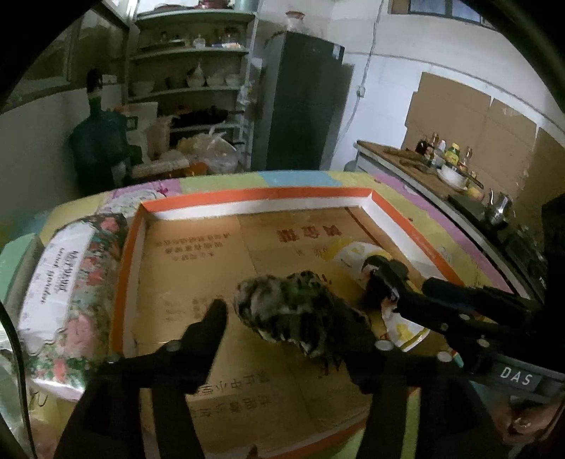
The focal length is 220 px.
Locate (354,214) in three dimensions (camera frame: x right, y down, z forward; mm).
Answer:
(98, -42, 276)

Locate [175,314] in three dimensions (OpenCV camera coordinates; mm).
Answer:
(-78, 51, 142)

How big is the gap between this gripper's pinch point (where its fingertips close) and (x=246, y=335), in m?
0.035

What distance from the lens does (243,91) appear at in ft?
4.597

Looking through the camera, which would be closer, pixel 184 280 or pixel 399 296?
pixel 399 296

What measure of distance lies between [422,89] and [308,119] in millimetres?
1023

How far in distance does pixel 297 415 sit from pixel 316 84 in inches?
78.14

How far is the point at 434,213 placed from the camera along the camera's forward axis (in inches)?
13.60

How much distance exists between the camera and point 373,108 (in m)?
1.405

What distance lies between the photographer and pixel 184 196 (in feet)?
0.675

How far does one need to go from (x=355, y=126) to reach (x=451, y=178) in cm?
119.6

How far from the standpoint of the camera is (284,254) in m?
0.204

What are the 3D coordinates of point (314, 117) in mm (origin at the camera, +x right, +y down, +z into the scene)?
(304, -1147, 1668)

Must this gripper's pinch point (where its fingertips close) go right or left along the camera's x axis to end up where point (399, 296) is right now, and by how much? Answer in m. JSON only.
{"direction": "right", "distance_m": 0.081}

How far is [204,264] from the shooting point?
0.593 feet

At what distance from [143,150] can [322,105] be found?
1.502 meters

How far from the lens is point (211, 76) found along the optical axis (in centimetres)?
127.9

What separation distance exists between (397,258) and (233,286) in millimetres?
180

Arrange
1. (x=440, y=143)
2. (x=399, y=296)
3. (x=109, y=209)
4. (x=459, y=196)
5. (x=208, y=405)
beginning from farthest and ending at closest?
(x=440, y=143) > (x=459, y=196) > (x=109, y=209) > (x=399, y=296) > (x=208, y=405)

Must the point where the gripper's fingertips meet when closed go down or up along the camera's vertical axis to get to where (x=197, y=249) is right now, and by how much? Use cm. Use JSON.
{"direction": "up", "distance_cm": 3.1}

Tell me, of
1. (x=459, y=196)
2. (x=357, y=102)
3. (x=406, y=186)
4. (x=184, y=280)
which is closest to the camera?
(x=184, y=280)

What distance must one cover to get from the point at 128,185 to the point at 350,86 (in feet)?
6.415

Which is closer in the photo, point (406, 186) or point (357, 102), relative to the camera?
point (406, 186)

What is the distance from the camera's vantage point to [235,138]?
1760 millimetres

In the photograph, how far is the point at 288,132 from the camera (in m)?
1.680

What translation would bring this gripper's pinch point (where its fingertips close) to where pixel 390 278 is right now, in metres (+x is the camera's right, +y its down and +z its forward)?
(0.081, -0.011, 0.014)

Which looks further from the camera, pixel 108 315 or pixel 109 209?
pixel 109 209
